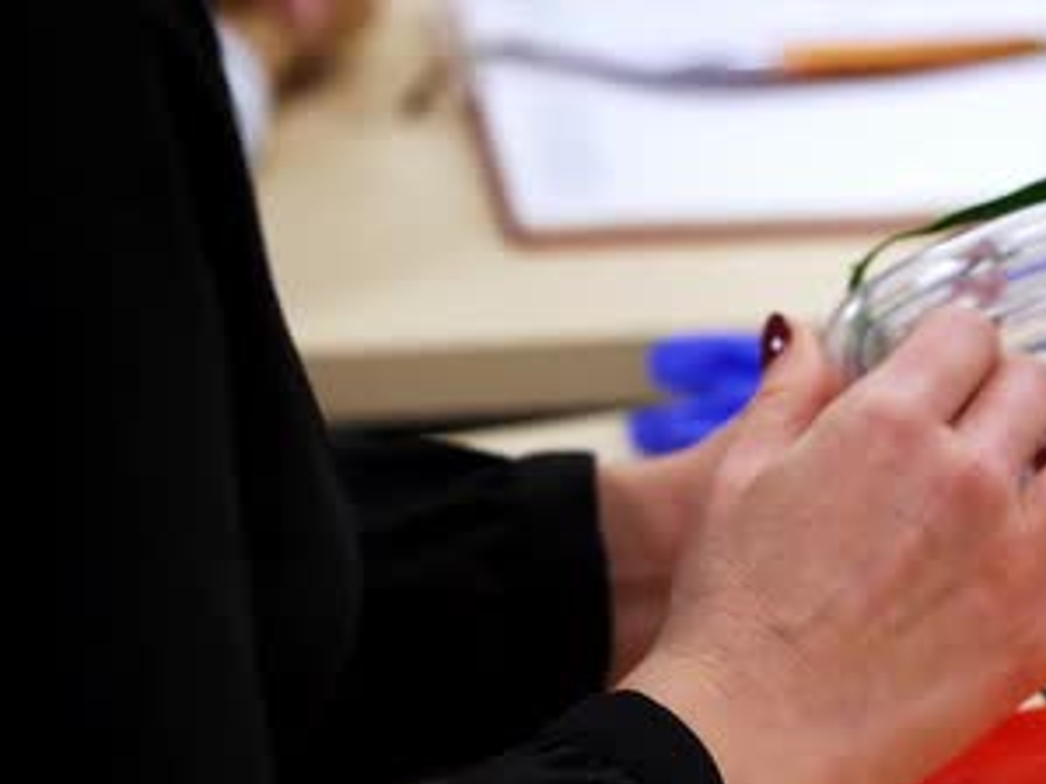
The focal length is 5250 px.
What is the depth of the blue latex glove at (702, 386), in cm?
161.3
